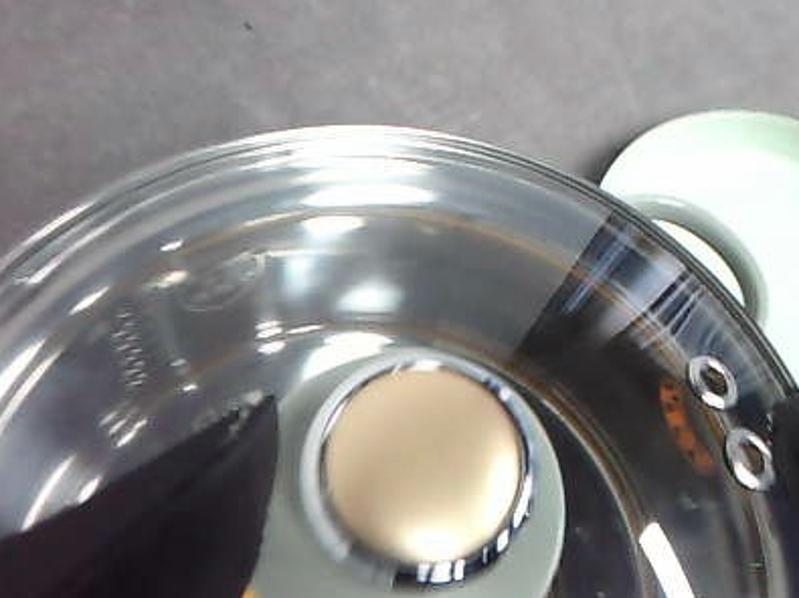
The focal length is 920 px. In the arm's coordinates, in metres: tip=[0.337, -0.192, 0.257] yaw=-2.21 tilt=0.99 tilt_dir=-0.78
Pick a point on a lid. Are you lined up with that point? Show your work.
Lid: at (498, 514)
Spot straight below the gripper: (472, 538)
Offset right in the image ≈ 0.005 m
Offset up in the image ≈ 0.005 m
Image right, in the arm's axes = (cos(yaw), sin(yaw)) = (cos(-2.21), sin(-2.21)) = (-0.597, -0.803)
Image up, in the arm's axes = (-sin(yaw), cos(yaw)) = (0.803, -0.597)
Move = offset right · image right + offset up · image up = 0.005 · (-0.597, -0.803) + 0.005 · (0.803, -0.597) = (0.001, -0.007) m
Goal = tip + move = (0.337, -0.192) + (0.001, -0.007) = (0.338, -0.199) m
Length of the move = √(0.001² + (-0.007)²) = 0.007 m
Lined up (within 0.02 m)? 0.007 < 0.02, so yes
